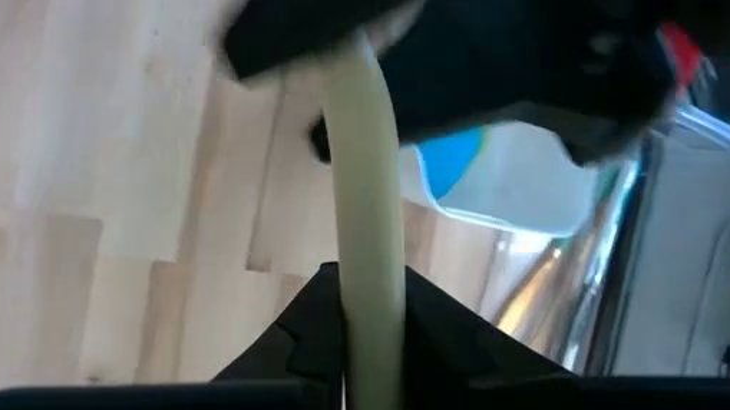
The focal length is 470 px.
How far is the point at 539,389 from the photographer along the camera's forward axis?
1.78 inches

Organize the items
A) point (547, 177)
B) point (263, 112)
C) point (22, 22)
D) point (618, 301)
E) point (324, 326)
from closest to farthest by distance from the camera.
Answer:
point (324, 326) < point (22, 22) < point (263, 112) < point (547, 177) < point (618, 301)

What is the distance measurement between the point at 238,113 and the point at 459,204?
0.177 m

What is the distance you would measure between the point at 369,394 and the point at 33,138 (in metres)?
0.239

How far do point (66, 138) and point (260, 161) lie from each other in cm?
10.8

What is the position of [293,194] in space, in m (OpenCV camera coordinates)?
(-0.048, -0.007, 0.305)

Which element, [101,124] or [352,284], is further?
[101,124]

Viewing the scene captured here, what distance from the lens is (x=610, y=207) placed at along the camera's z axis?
444 mm

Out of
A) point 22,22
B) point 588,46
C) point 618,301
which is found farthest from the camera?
point 618,301

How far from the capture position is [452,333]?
0.073 m

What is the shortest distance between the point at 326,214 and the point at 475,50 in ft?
0.669

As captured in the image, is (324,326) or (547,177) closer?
(324,326)

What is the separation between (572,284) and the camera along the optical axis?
0.445 metres

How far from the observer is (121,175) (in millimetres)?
253

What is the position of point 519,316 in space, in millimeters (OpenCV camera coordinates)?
(135, 97, 419)

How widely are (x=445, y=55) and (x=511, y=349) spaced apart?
8.6 cm

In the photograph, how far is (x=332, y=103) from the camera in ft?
0.266

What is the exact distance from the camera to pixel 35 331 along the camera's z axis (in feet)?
0.786

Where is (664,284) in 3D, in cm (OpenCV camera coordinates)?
(30.6, 8.2, 49.8)

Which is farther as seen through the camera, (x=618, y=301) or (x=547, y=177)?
(x=618, y=301)

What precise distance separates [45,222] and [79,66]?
8.6cm

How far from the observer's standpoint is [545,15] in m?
0.130

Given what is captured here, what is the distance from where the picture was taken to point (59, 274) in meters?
0.243
